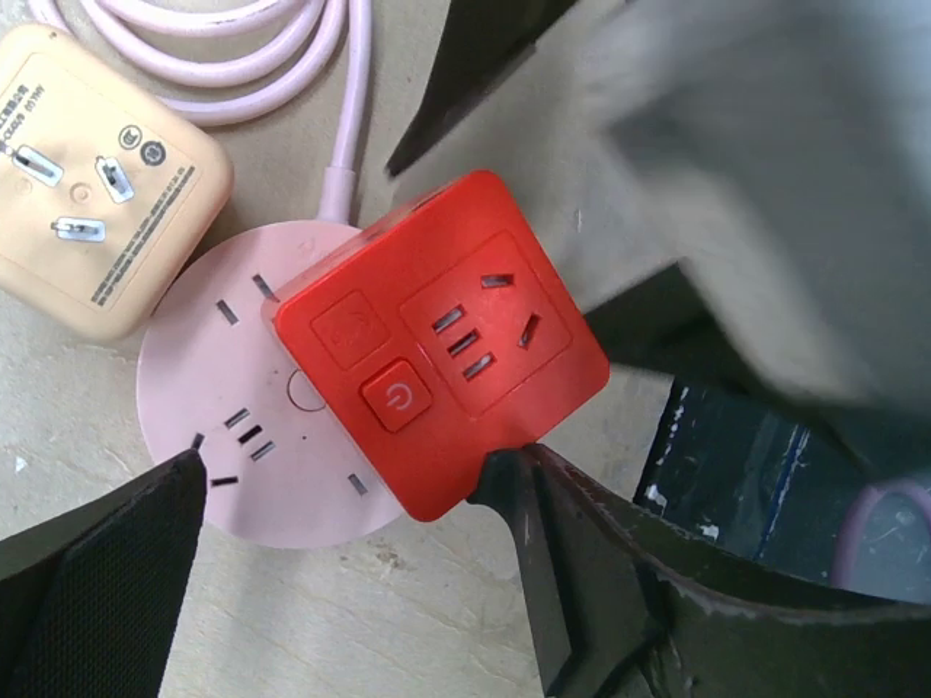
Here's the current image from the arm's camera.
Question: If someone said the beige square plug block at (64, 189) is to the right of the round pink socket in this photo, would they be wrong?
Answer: yes

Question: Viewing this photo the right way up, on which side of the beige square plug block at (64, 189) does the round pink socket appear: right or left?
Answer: right

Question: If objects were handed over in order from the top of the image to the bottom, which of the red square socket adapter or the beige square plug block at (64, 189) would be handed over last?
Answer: the red square socket adapter

